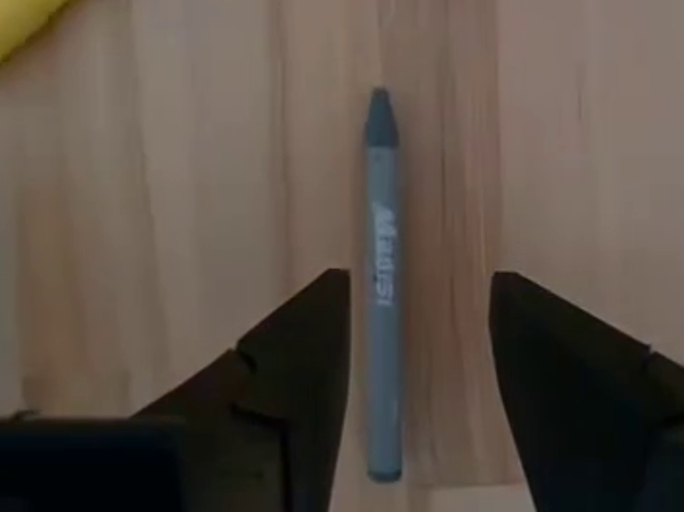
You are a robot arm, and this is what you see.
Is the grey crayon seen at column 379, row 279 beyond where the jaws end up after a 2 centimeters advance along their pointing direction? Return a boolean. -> True
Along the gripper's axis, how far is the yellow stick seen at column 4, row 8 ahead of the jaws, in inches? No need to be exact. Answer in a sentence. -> The gripper's remaining advance to be level with the yellow stick seen at column 4, row 8 is 2 inches.
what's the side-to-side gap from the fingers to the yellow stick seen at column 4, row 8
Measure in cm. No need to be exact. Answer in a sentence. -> To line the gripper up with the yellow stick seen at column 4, row 8, it needs to move 9 centimeters left.
